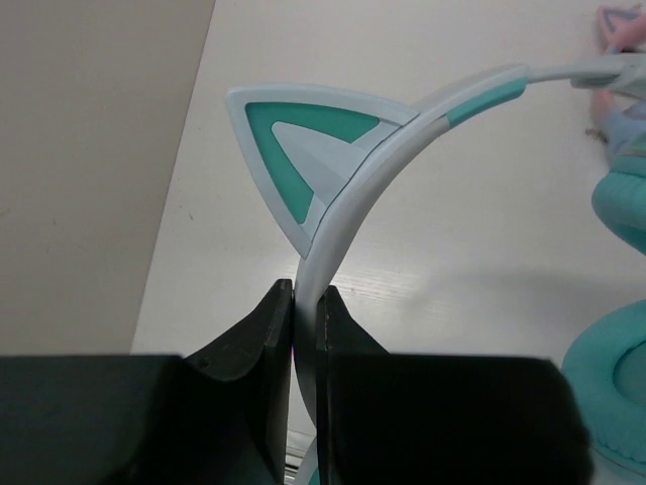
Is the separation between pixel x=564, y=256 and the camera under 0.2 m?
No
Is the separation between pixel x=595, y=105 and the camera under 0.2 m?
No
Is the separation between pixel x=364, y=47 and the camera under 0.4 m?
No
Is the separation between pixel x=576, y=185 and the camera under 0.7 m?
Yes
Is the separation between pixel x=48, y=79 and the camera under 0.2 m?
No
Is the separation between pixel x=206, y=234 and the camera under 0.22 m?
No
